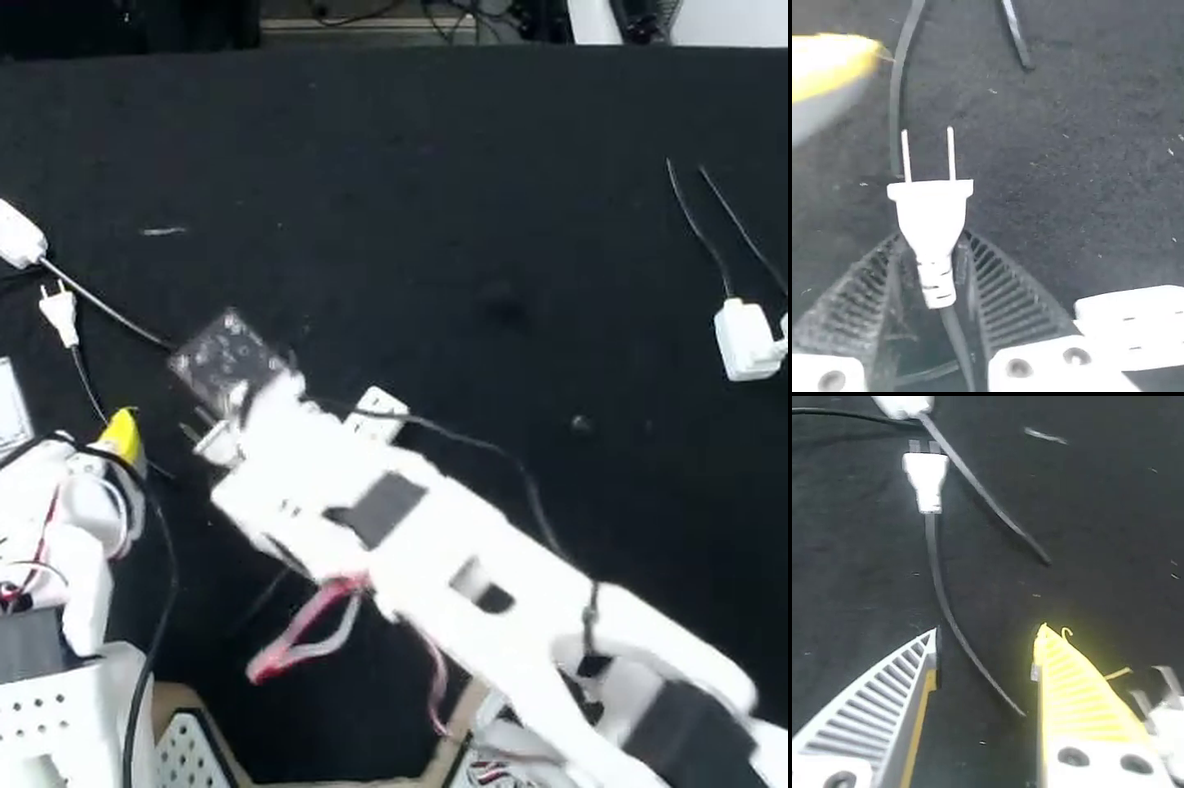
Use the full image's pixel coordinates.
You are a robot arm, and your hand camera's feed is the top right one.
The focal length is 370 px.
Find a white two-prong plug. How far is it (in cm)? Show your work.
Location: (929, 215)
Edge pixels: (900, 227), (966, 204)
Span in the image = sqrt((966 - 900)^2 + (227 - 204)^2) = 70 px
Physical span ≈ 2.3 cm
Distance = focal length * physical span / span in the image = 370 * 2.3 / 70 = 12.2 cm
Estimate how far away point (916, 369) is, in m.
0.17
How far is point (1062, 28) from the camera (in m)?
0.20
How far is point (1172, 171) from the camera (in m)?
0.19
